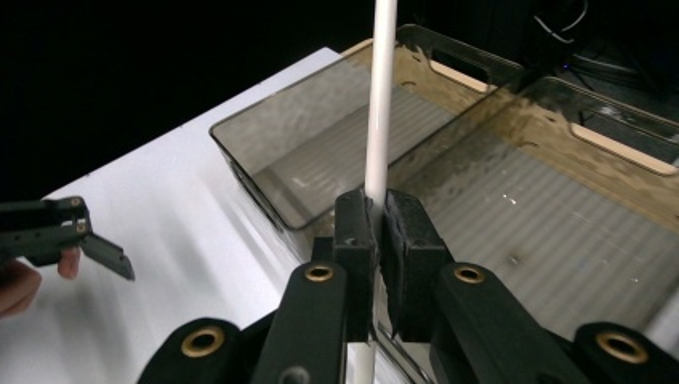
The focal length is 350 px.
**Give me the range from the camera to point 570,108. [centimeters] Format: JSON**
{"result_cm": 30.1}

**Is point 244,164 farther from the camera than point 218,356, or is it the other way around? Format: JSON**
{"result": "point 244,164"}

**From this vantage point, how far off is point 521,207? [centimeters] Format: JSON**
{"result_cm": 30.9}

